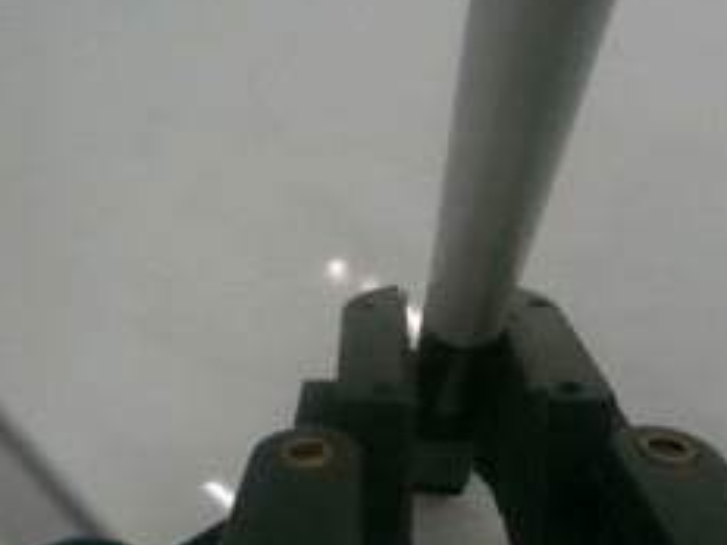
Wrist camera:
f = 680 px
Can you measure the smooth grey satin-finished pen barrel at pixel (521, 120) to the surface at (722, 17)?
10.1 centimeters.
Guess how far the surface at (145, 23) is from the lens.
19.0 centimeters.
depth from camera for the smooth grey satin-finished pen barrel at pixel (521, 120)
6.1 centimeters.
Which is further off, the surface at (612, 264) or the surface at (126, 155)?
The surface at (126, 155).
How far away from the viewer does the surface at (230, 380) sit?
13.7 centimeters.
